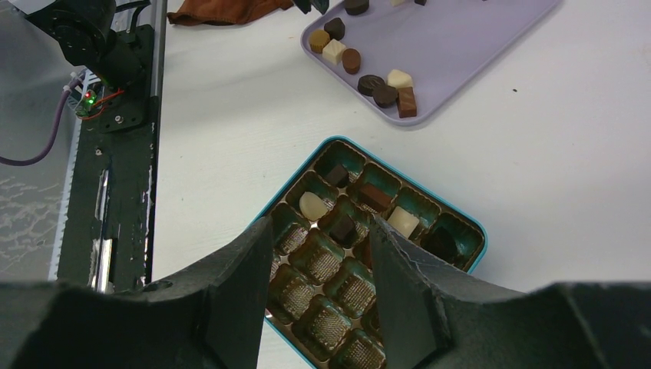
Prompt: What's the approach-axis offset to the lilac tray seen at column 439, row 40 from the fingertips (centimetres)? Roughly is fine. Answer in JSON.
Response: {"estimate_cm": 34}

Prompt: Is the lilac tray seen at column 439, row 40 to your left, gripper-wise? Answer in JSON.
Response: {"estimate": false}

